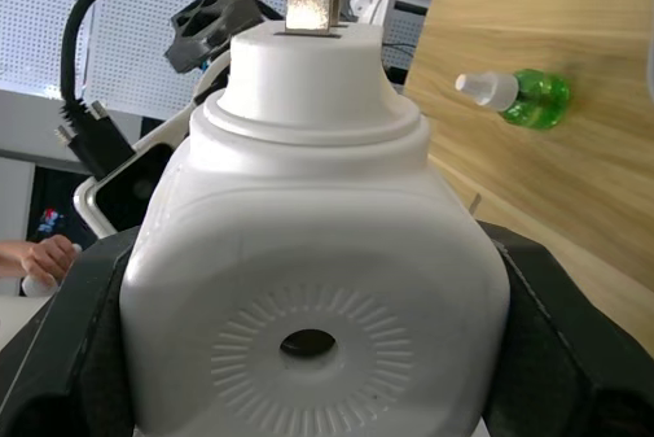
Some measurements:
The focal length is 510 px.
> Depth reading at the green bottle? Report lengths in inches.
15.3 inches
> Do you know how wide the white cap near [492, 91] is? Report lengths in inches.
1.0 inches
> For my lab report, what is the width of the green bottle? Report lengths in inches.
1.5 inches
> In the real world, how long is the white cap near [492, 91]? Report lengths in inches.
1.9 inches
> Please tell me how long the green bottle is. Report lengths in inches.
3.4 inches
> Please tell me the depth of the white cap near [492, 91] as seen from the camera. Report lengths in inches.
15.2 inches
